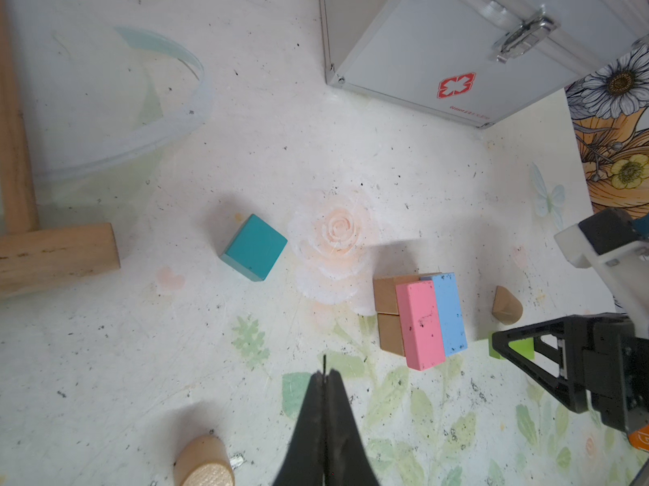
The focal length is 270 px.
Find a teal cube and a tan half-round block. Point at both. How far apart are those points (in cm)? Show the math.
Teal cube: at (254, 247), depth ~ 17.5 cm
Tan half-round block: at (507, 305), depth ~ 31.5 cm
Offset in the image plane ~ 26.4 cm
Depth offset = 31.5 - 17.5 = 14.0 cm
Distance = sqrt(offset in the image plane**2 + depth offset**2) = sqrt(26.4**2 + 14.0**2) = 29.9 cm
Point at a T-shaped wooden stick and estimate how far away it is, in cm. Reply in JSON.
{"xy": [10, 168], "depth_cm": 13.8}
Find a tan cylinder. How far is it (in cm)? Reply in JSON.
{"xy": [203, 465], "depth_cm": 14.4}
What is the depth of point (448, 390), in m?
0.272
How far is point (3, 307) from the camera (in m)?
0.140
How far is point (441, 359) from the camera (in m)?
0.214
